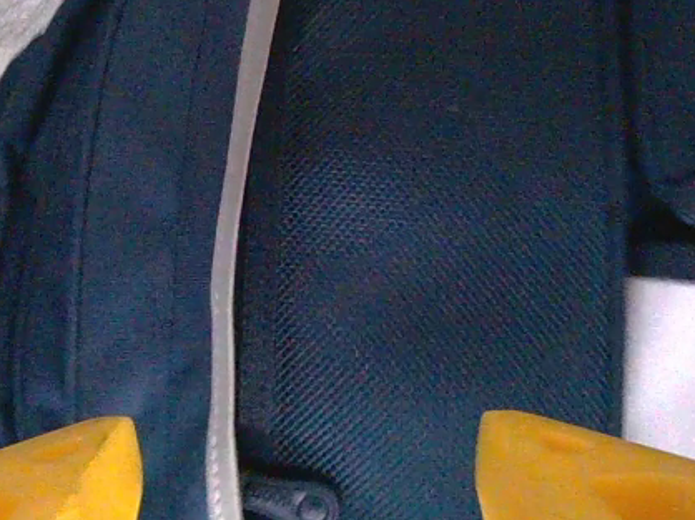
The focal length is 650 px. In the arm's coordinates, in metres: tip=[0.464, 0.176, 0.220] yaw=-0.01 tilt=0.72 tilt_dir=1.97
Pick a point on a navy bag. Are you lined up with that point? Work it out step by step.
Navy bag: at (313, 196)
Spot straight below the gripper: (414, 392)
Error right in the image ≈ -0.027 m
Error up in the image ≈ 0.056 m
Image right, in the arm's axes = (cos(yaw), sin(yaw)) = (cos(-0.01), sin(-0.01)) = (1.000, -0.010)
Image up, in the arm's axes = (-sin(yaw), cos(yaw)) = (0.010, 1.000)
Move = error right × image right + error up × image up = -0.027 × (1.000, -0.010) + 0.056 × (0.010, 1.000) = (-0.026, 0.056) m
Target = tip + move = (0.464, 0.176) + (-0.026, 0.056) = (0.438, 0.232) m
Distance to move = √((-0.026)² + 0.056²) = 0.062 m
Lined up (within 0.02 m)? 0.062 ≥ 0.02, so no
